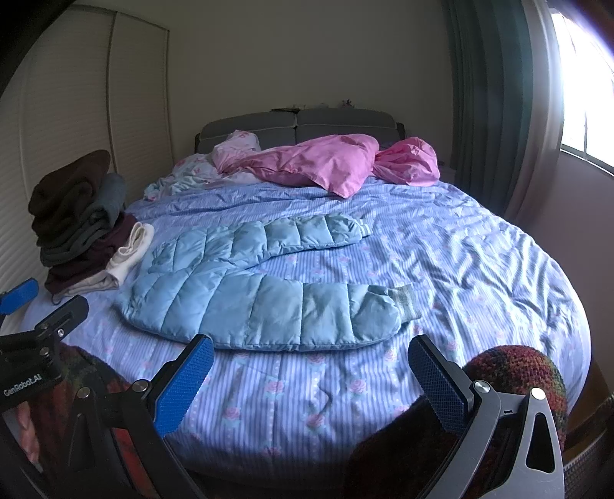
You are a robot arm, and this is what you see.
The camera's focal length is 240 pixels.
What's the range from the camera to the surface at (x=129, y=194)?
149.3 cm
What is the direct line distance between the surface at (x=193, y=134) and the surface at (x=446, y=118)?
261.7 cm
Is the surface at (x=411, y=197) less than 100 cm away from where the picture was taken?
yep
From the viewpoint of this shot, is the surface at (x=193, y=134) under 94 cm away?
nope
How far is the surface at (x=129, y=194) from the surface at (x=511, y=304)?
234.1 cm
I'd like the distance from the camera to the surface at (x=244, y=239).
47.0 cm
How far does the camera sit from the surface at (x=511, y=304)?
33.7 cm
which is nearer, the surface at (x=226, y=291) or the surface at (x=446, y=118)
the surface at (x=226, y=291)
